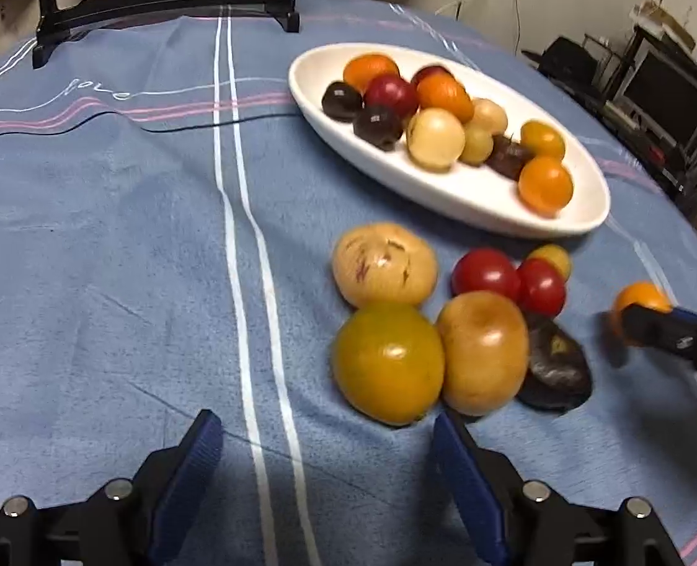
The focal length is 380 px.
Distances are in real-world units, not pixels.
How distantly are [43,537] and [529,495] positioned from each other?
0.110 meters

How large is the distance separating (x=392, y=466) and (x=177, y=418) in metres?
0.075

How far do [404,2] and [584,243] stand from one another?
1.162 m

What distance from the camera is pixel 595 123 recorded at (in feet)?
1.496

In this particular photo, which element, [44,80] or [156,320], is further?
[44,80]

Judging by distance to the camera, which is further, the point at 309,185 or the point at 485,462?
the point at 309,185

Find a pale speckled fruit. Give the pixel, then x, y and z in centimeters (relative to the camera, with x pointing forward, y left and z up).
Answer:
(381, 263), at (13.8, -1.2, 0.7)

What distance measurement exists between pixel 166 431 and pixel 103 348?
0.141ft

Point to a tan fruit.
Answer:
(482, 349)

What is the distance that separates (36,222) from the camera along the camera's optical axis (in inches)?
5.92

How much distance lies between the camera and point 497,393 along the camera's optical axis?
0.120 m

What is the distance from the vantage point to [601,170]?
1.075ft

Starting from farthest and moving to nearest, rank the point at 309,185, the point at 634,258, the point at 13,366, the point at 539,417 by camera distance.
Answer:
the point at 634,258 → the point at 309,185 → the point at 539,417 → the point at 13,366

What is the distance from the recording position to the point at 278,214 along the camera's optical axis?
0.621ft

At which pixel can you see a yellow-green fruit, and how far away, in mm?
(388, 362), 113 mm

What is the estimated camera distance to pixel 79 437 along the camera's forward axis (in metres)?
0.098

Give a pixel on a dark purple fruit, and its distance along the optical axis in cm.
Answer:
[552,366], 13.8 cm

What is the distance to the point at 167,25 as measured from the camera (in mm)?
372

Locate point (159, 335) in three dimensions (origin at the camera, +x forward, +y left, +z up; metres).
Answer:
(0.131, 0.072, -0.019)

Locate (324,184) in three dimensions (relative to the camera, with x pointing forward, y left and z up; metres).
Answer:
(0.209, 0.013, 0.056)

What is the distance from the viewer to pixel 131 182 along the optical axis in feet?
0.559

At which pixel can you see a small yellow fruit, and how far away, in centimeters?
(552, 260), 18.5 centimeters
